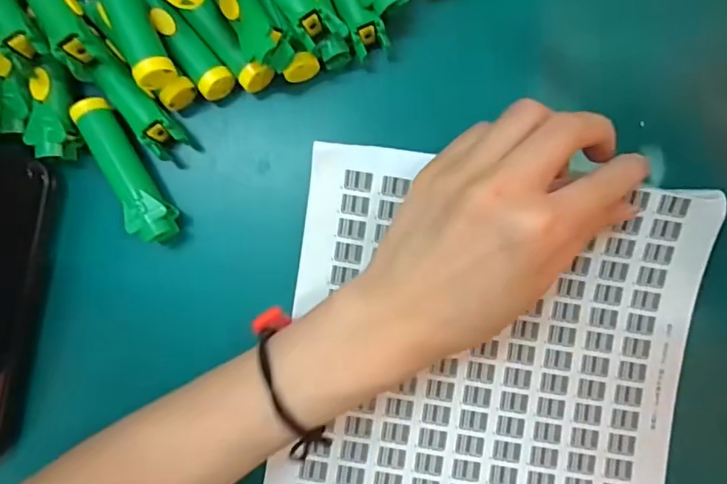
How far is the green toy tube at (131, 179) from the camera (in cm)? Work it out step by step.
Edge pixels: (76, 102), (166, 241)
True span ~ 8.8 cm
Span in the image = sqrt((166 - 76)**2 + (241 - 102)**2) = 166 px
Focal length ~ 520 px
Distance from the camera = focal length * true span / span in the image = 520 * 8.8 / 166 = 27.6 cm
